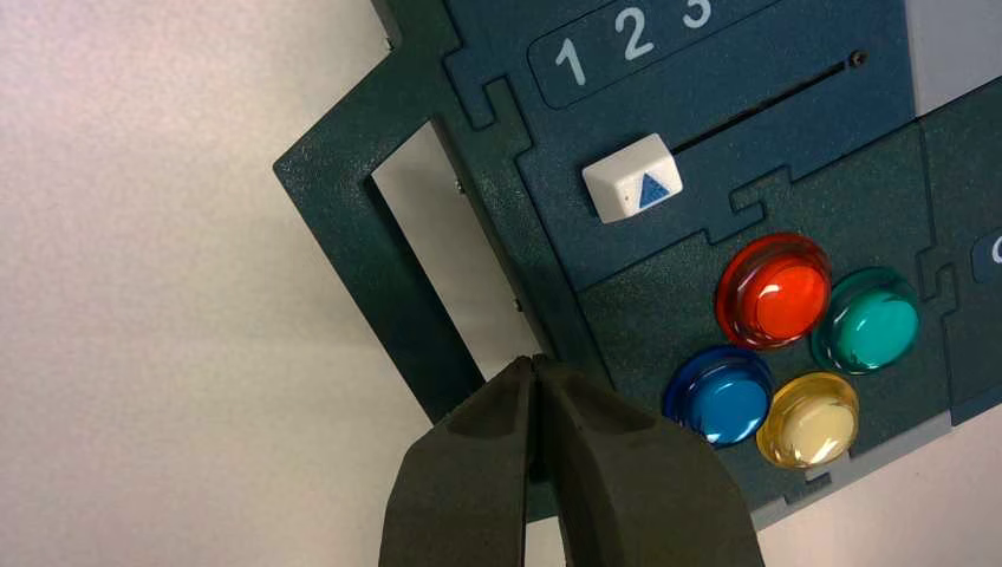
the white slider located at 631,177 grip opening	1.9 cm
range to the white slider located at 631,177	10.7 cm
